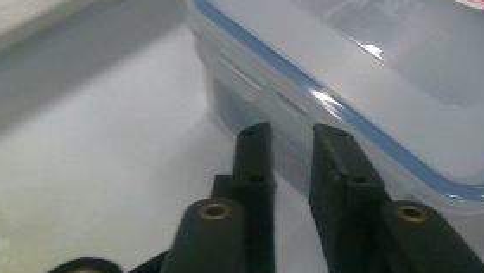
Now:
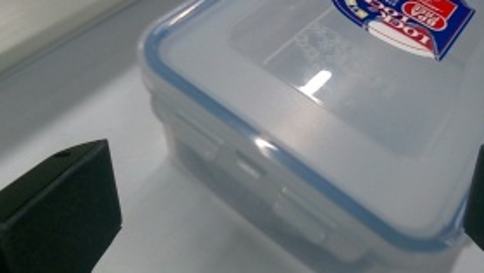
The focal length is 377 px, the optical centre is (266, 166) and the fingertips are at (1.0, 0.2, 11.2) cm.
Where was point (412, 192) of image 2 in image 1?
[459, 141]
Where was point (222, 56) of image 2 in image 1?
[268, 0]
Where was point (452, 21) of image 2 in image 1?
out of view
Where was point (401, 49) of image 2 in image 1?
[456, 1]
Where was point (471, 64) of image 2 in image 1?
out of view
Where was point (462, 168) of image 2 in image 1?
out of view
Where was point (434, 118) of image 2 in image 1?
out of view
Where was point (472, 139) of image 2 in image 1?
out of view
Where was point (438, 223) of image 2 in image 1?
out of view
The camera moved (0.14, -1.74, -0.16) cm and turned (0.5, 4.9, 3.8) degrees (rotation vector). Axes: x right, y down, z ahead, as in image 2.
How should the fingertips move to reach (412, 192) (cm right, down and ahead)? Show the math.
Same point in image 1: (459, 141)
Lens distortion: small
Without the rotation = (459, 141) rotated by (-0.5, -4.9, -3.8) degrees = (418, 134)
Shift in y = 134 − 192 = -58 px
Pixels from centre = 134 − 166 = -32 px
Depth = (focal length × move down − pixels from centre × move ahead) ÷ shift = (377 × (-1.74) − (-32) × (-0.16)) ÷ (-58) = (-655.98 − 5.12) ÷ (-58) = -661.1 ÷ (-58) = 11.4 cm
Right of the camera = (x − centre x) × depth ÷ focal length = (412 − 266) × 11.4 ÷ 377 = 4.4 cm
Down from the camera = (y − centre y) × depth ÷ focal length = (192 − 166) × 11.4 ÷ 377 = 0.8 cm
From the fingertips = (right, down, depth) − fingertips = (4.4, 0.8, 11.4) − (1.0, 0.2, 11.2) = (3.4, 0.6, 0.2) cm
Would closing now pinch that exact spot? maybe
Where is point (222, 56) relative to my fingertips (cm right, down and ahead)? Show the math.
Same point in image 1: (268, 0)
Lens distortion: small
Without the rotation = (268, 0) rotated by (-0.5, -4.9, -3.8) degrees = (225, 4)
Shift in y = 4 − 56 = -52 px
Pixels from centre = 4 − 166 = -162 px
Depth = (focal length × move down − pixels from centre × move ahead) ÷ shift = (377 × (-1.74) − (-162) × (-0.16)) ÷ (-52) = (-655.98 − 25.92) ÷ (-52) = -681.9 ÷ (-52) = 13.1 cm
Right of the camera = (x − centre x) × depth ÷ focal length = (222 − 266) × 13.1 ÷ 377 = -1.5 cm
Down from the camera = (y − centre y) × depth ÷ focal length = (56 − 166) × 13.1 ÷ 377 = -3.8 cm
From the fingertips = (right, down, depth) − fingertips = (-1.5, -3.8, 13.1) − (1.0, 0.2, 11.2) = (-2.5, -4.0, 1.9) cm
Would closing now pinch that exact spot? no
